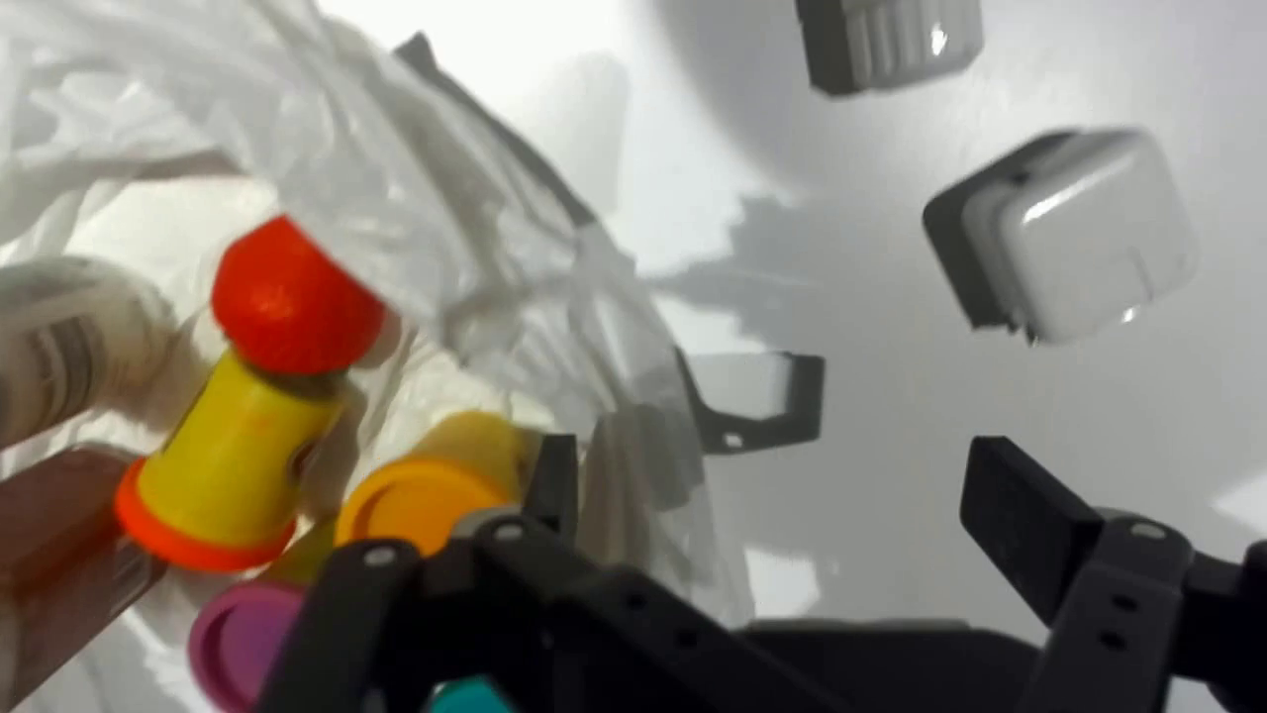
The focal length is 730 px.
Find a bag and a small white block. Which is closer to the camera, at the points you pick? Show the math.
Bag: at (257, 112), depth ≈ 15.7 cm
Small white block: at (1080, 231), depth ≈ 18.8 cm
Depths: 15.7 < 18.8
Closer to the camera: bag
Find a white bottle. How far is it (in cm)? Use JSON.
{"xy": [85, 318], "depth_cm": 20.5}
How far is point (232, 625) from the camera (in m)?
0.213
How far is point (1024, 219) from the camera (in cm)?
18.8
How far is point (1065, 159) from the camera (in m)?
0.194
